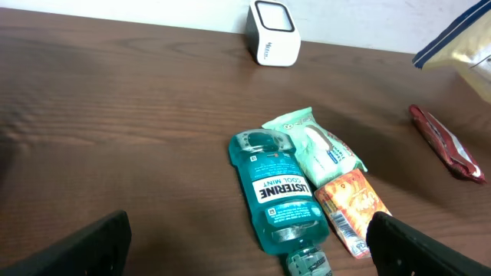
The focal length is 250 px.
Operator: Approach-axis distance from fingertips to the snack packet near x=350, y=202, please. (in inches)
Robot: 4.6 in.
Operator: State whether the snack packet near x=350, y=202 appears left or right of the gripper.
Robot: Right.
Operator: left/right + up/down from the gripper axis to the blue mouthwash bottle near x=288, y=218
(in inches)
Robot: Right by 1.4 in, down by 3.2 in.
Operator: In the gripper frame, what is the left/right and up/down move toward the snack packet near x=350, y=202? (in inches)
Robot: Right by 3.9 in, down by 3.4 in.
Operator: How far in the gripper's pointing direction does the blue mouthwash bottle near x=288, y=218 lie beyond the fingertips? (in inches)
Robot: 3.5 in.
